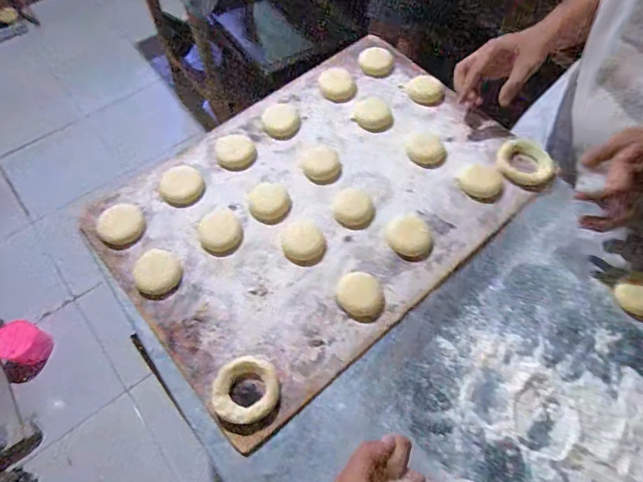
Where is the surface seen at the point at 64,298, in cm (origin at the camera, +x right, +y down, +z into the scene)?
(-86.5, 19.2, 146.4)

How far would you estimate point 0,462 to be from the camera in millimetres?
1207

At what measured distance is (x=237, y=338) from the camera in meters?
0.54

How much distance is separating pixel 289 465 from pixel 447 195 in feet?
1.38

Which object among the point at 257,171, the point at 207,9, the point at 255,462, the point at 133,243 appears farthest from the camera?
the point at 207,9

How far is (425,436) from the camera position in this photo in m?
0.49

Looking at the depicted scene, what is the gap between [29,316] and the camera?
4.629ft

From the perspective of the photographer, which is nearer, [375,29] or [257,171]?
[257,171]

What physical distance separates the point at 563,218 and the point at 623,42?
268 millimetres

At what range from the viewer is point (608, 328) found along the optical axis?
0.55 meters

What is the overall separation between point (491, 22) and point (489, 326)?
136.6 centimetres

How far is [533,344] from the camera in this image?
545 mm

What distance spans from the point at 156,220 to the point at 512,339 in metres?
0.50

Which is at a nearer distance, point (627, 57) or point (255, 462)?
point (255, 462)

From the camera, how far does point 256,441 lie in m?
0.48

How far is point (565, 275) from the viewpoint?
592 mm

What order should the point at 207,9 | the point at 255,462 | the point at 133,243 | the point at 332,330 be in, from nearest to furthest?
the point at 255,462, the point at 332,330, the point at 133,243, the point at 207,9

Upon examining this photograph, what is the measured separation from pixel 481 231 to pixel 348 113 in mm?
289

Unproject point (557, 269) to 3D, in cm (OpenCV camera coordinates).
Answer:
(32.3, 3.9, 59.7)

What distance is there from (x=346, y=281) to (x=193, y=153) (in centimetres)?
32.1

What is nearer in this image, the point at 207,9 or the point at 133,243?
the point at 133,243

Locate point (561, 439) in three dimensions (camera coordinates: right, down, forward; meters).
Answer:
(0.270, 0.224, 0.490)

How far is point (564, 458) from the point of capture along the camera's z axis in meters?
0.48
